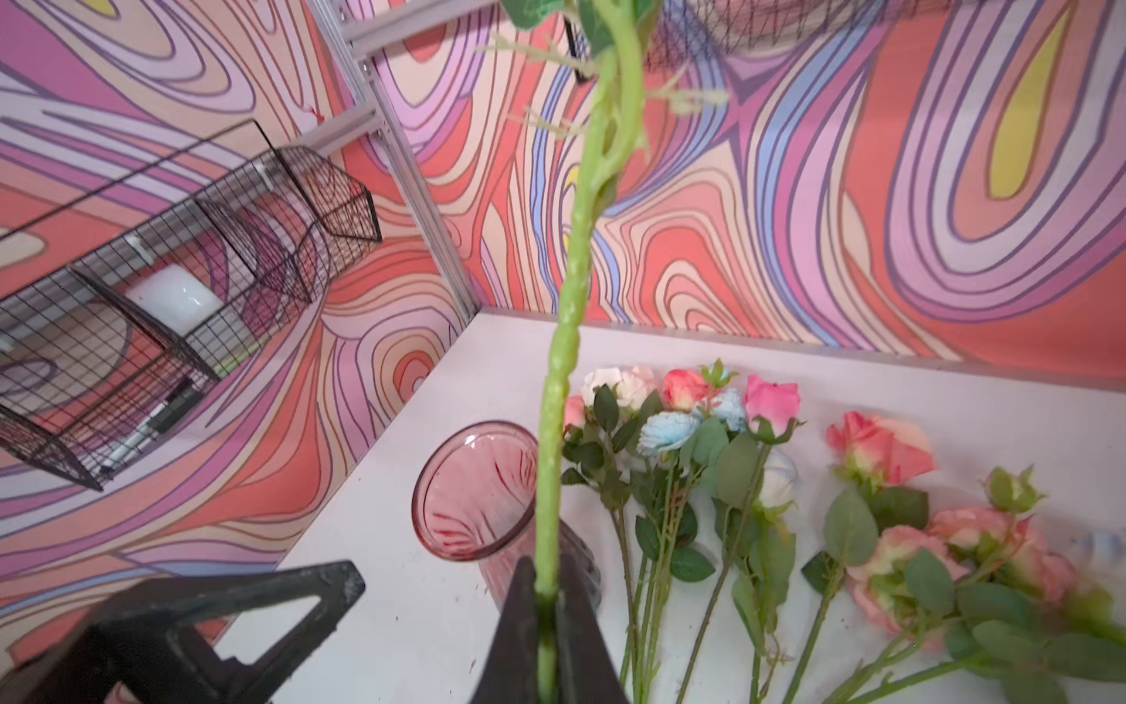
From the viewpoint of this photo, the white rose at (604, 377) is 52.7 centimetres away.
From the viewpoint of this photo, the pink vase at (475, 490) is 31.8 centimetres away.
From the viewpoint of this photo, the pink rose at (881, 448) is 36.6 centimetres away.
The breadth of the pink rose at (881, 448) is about 5.4 centimetres.
